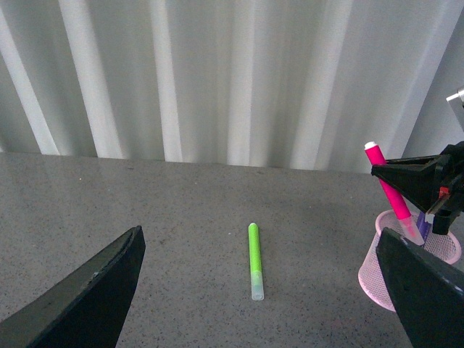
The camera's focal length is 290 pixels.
**Question:** How far forward until the jaws are level with the pink pen at (374, 154)? (in centimetres) Digits only.
**Answer:** 19.9

**Question:** does the tool need to go right to center on the pink pen at (374, 154)
Write 1 for yes and 0 for no.
**Answer:** 1

